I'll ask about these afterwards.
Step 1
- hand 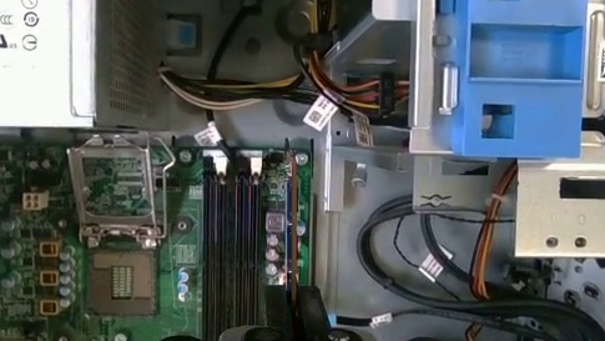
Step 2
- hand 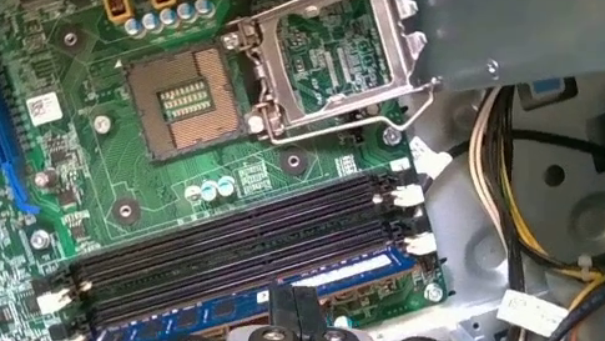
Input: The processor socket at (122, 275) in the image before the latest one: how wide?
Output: It measures about 1.6 inches.
